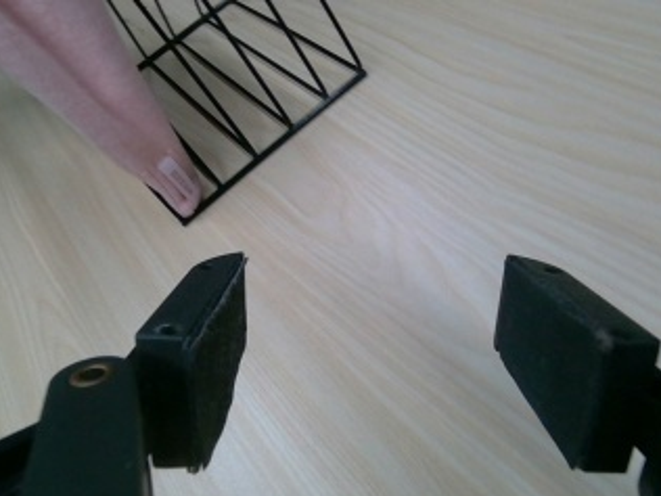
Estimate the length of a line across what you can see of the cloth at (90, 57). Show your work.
Actual size ≈ 5.1 cm
Edges: (52, 108), (114, 27)
Apparent size = √((114 - 52)² + (108 - 27)²) = 102 px
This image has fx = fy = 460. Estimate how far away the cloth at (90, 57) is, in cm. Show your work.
Distance = focal length × actual size / apparent size = 460 × 5.1 / 102 = 23.0 cm
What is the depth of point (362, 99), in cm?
30.4
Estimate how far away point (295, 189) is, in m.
0.281
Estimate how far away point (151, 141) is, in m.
0.252
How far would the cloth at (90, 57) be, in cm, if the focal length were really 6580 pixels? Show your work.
Distance = focal length × actual size / apparent size = 6580 × 5.1 / 102 = 329.0 cm
